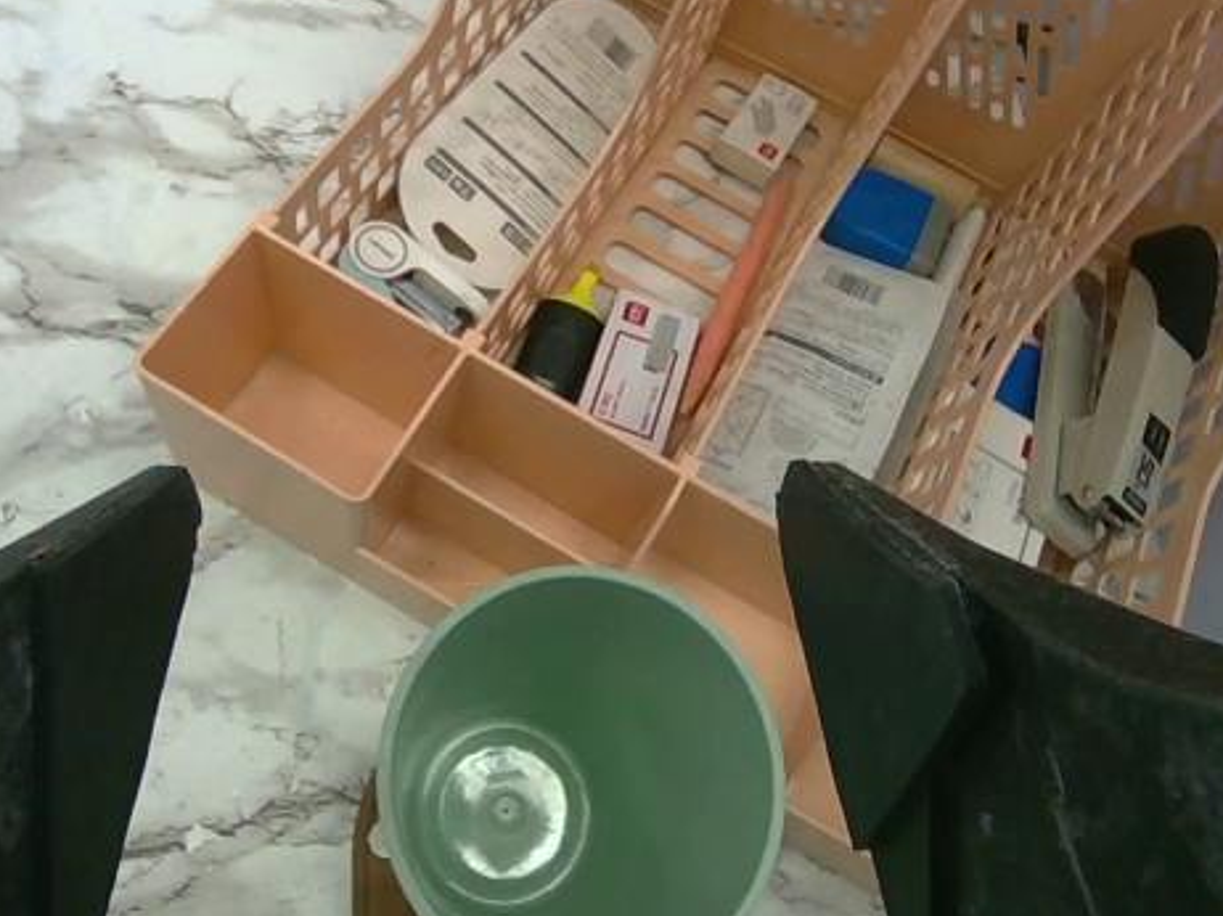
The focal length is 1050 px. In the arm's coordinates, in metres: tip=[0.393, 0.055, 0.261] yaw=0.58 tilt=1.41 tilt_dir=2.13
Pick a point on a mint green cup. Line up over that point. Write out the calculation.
Mint green cup: pixel (578, 766)
Going straight down, the gripper lands at: (440, 647)
Gap right in the image ≈ 0.052 m
Gap up in the image ≈ -0.006 m
Image right, in the arm's axes = (cos(yaw), sin(yaw)) = (cos(0.58), sin(0.58)) = (0.836, 0.548)
Image up, in the arm's axes = (-sin(yaw), cos(yaw)) = (-0.548, 0.836)
Move = gap right · image right + gap up · image up = 0.052 · (0.836, 0.548) + (-0.006) · (-0.548, 0.836) = (0.047, 0.023) m
Goal = tip + move = (0.393, 0.055) + (0.047, 0.023) = (0.440, 0.078) m
Length of the move = √(0.047² + 0.023²) = 0.052 m
Lined up before the move (within 0.02 m)? 0.052 ≥ 0.02, so no
